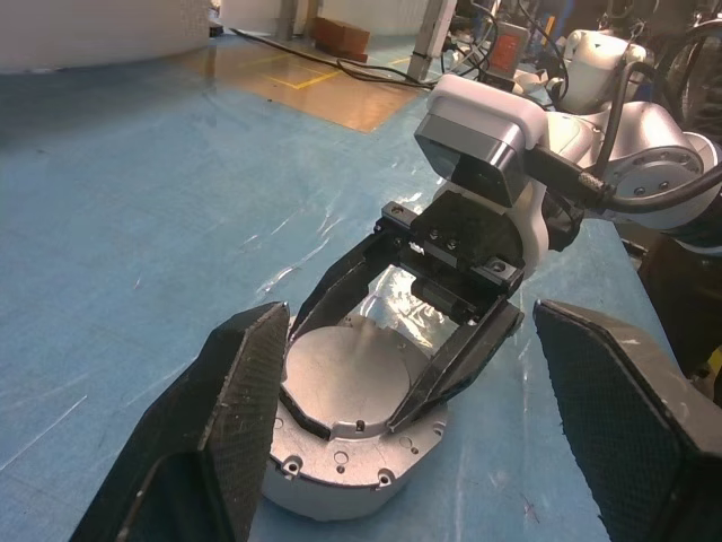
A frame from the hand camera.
the depth at the squat silver can at (343, 434)? 16.8 cm
In this image, is the point at (517, 265) over 17 cm away from the camera? yes
distance camera the point at (480, 98) 15.9 cm
Please report the distance between the lens and the point at (359, 137). 59.1 cm
